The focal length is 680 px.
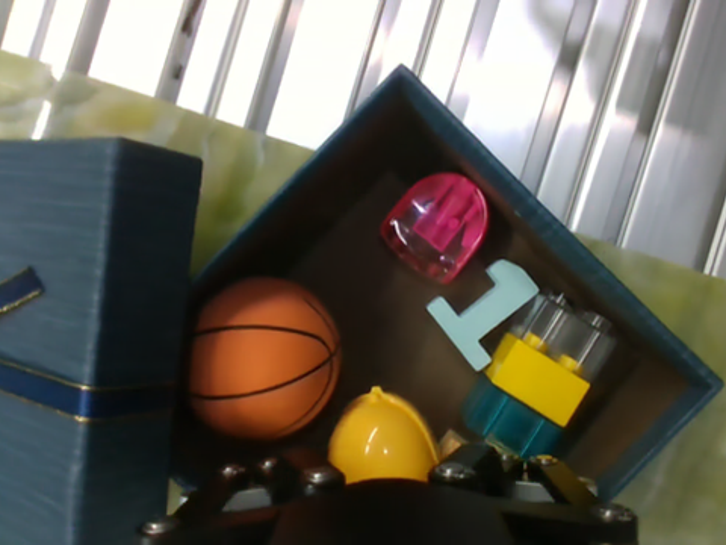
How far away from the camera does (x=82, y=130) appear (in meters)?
0.299

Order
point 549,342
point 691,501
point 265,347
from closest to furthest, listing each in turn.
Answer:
point 265,347
point 549,342
point 691,501

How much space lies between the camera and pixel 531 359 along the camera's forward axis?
10.10 inches

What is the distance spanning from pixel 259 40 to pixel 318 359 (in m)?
0.144

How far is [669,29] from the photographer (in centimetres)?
28.5

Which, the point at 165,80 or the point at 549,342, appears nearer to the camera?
the point at 549,342

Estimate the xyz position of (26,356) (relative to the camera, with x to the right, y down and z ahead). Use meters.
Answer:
(-0.101, 0.025, 0.212)

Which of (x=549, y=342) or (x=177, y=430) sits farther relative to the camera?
(x=549, y=342)

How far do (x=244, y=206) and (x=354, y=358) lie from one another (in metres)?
0.080

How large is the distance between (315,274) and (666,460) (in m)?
0.168

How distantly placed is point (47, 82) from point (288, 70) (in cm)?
10.3

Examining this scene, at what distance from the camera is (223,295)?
245 mm

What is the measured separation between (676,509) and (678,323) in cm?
7.8

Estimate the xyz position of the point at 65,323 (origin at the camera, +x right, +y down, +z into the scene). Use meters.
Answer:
(-0.086, 0.015, 0.204)

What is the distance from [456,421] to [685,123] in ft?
0.524

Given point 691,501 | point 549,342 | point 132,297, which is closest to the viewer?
point 132,297

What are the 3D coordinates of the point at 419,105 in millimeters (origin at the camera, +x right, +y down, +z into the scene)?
(19, -55, 226)

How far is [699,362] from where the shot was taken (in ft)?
0.715

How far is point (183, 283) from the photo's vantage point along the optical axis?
21.9 cm

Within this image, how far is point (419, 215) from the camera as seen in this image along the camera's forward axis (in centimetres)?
26.9

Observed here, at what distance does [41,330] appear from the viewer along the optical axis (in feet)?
0.685

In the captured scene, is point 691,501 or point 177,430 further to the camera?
point 691,501

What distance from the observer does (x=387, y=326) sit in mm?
289
